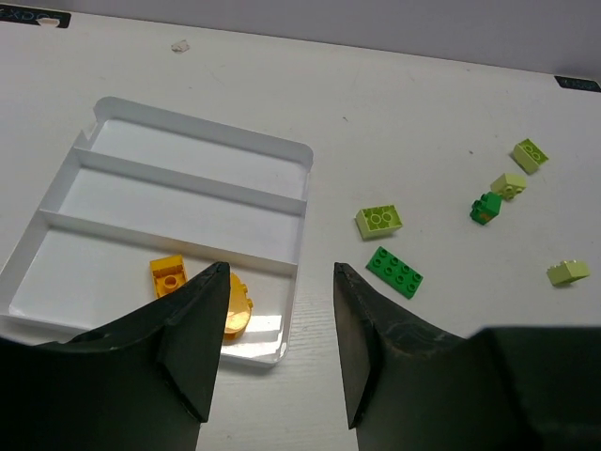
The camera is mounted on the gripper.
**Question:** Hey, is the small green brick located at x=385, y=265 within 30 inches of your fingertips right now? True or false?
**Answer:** True

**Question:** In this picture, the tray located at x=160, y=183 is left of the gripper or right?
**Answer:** Left

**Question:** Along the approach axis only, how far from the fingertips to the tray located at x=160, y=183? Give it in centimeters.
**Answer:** 23.2 centimeters

